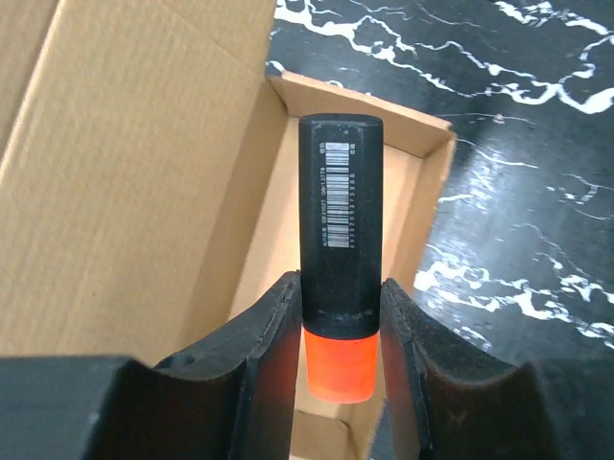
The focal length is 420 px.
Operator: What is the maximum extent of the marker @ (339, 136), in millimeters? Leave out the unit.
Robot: 91
